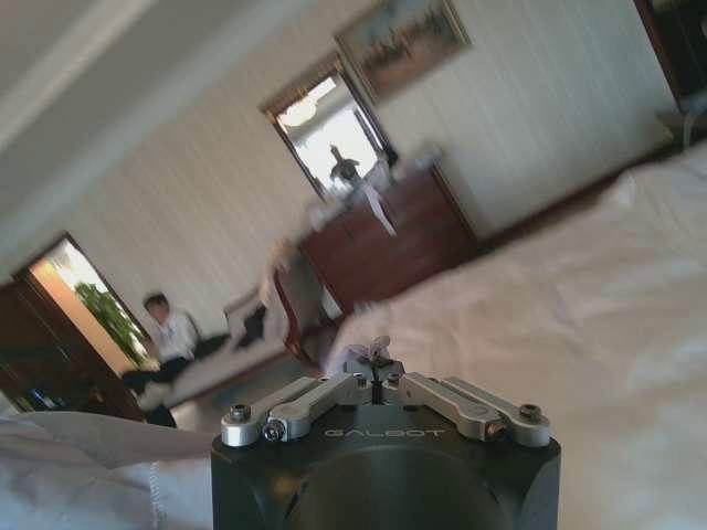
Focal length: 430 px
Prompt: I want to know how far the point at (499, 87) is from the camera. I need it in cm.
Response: 314 centimeters

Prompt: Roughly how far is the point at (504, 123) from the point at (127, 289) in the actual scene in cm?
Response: 381 centimeters

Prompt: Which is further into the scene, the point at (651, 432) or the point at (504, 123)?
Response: the point at (504, 123)

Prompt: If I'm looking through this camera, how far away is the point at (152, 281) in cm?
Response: 426 centimeters

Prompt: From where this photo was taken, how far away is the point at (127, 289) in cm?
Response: 435 centimeters

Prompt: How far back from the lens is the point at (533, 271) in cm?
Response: 134 centimeters

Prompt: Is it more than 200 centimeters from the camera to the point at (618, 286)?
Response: no

